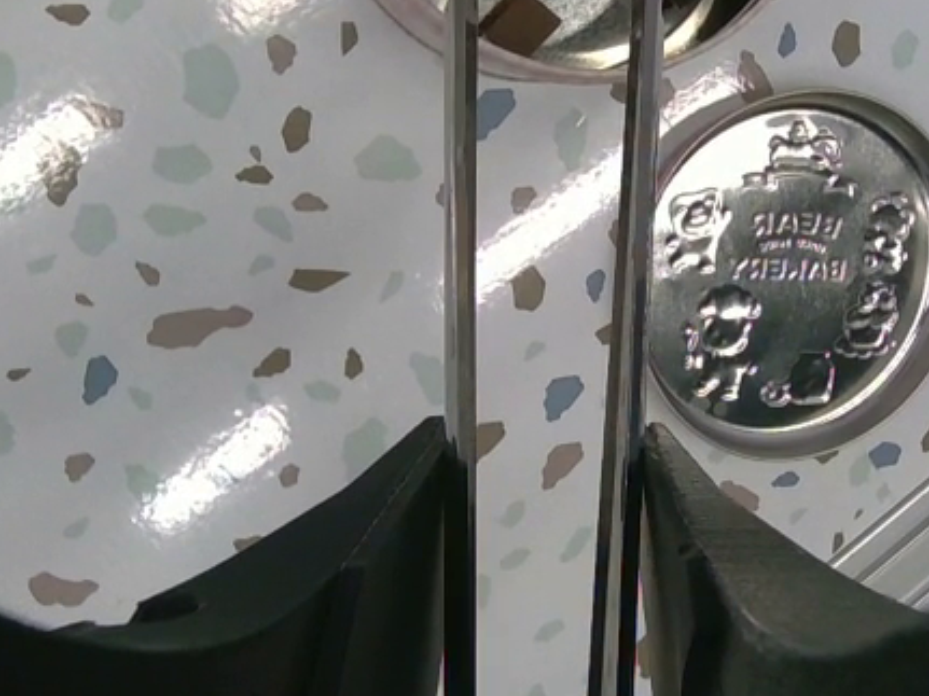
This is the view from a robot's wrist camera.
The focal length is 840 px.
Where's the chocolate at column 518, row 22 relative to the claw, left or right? Left
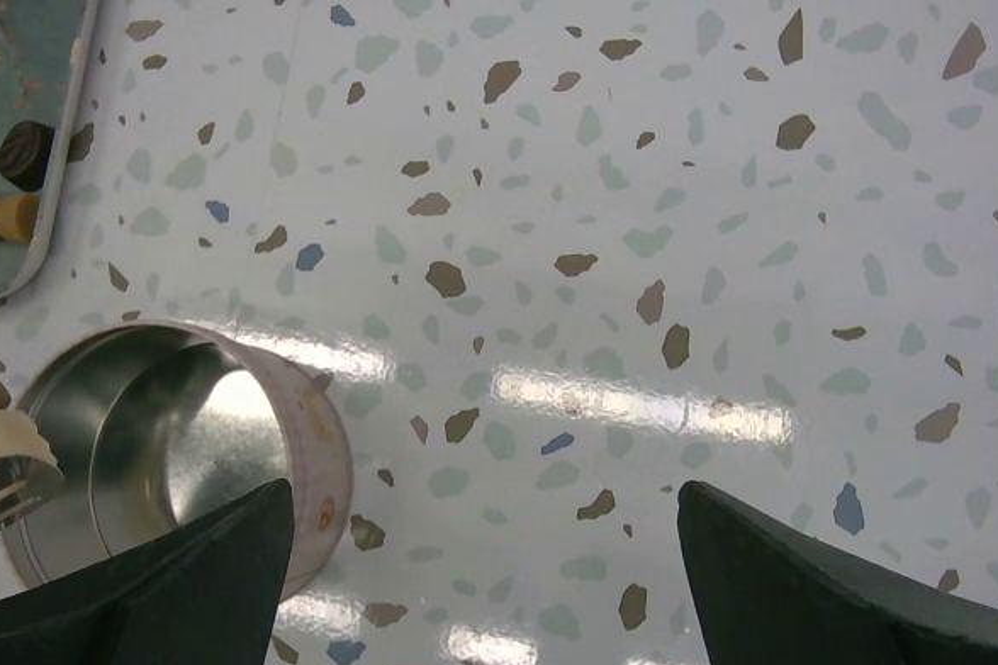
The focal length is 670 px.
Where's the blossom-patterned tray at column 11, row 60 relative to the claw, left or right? Left
